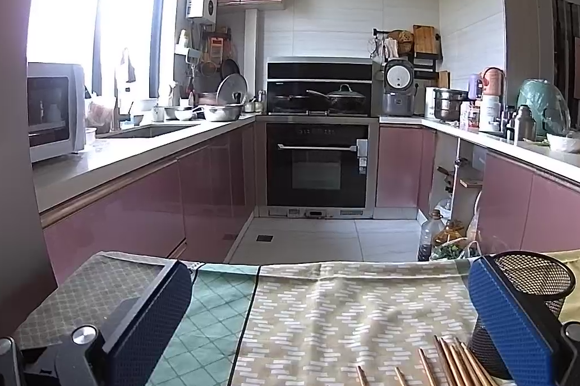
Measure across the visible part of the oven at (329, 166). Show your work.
Real span ≈ 82.5 cm
Edge pixels: (265, 166), (375, 167)
Apparent span = √((375 − 265)² + (167 − 166)²) = 110 px
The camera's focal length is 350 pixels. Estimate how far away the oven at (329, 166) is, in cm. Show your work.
Distance = focal length × real span / apparent span = 350 × 82.5 / 110 = 262.5 cm
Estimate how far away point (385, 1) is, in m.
2.863
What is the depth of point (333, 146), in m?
2.559
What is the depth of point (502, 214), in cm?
130.7
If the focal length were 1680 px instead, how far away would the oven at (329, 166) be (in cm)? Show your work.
Distance = focal length × real span / apparent span = 1680 × 82.5 / 110 = 1260.0 cm
